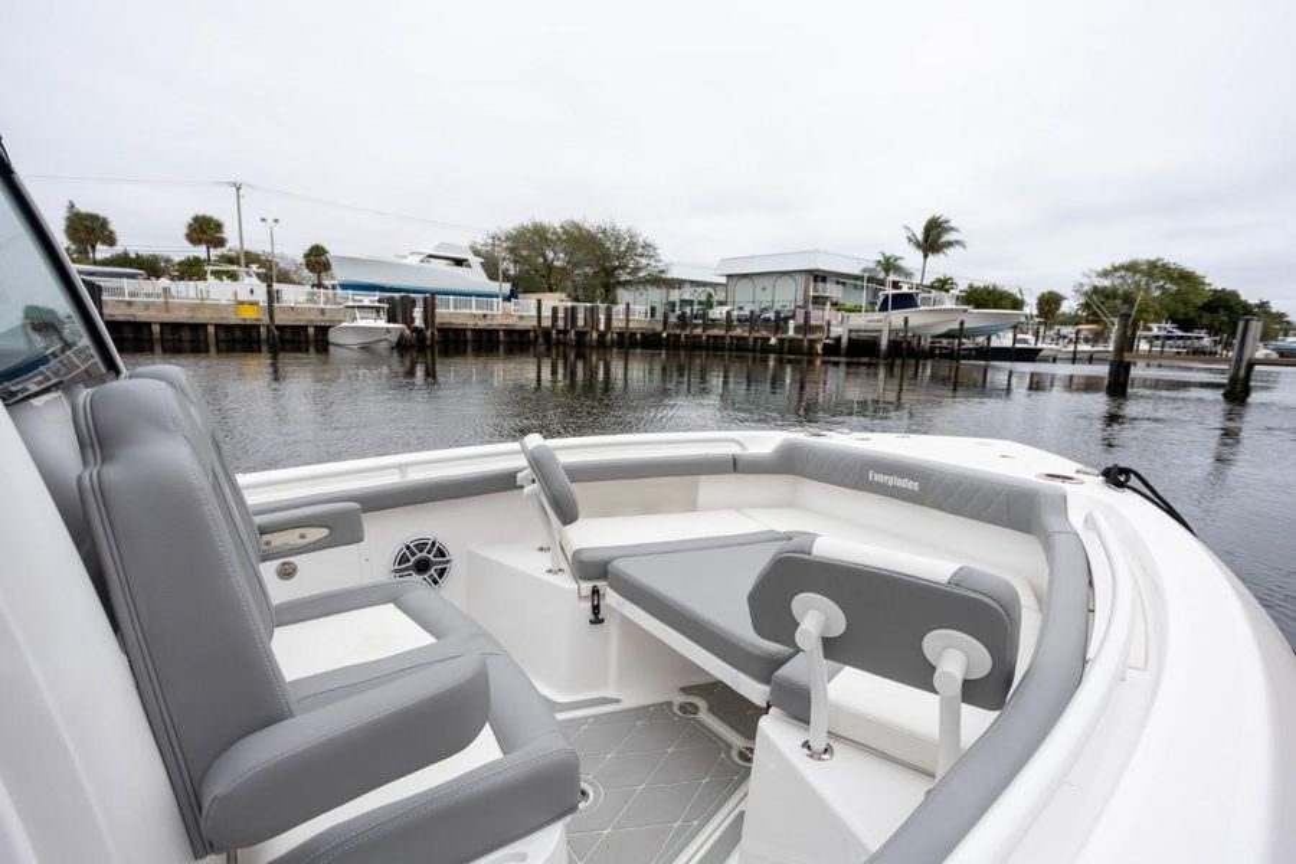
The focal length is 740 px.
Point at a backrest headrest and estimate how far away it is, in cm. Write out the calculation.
Pixel: (177, 578)
Edges: (126, 379), (203, 846)
Apparent size = √((203 − 126)² + (846 − 379)²) = 473 px
Real size ≈ 85.0 cm
Depth = focal length × real size / apparent size = 740 × 85.0 / 473 = 133.0 cm
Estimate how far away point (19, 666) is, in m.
1.083
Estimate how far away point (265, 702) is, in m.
1.371
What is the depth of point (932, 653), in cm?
143.8
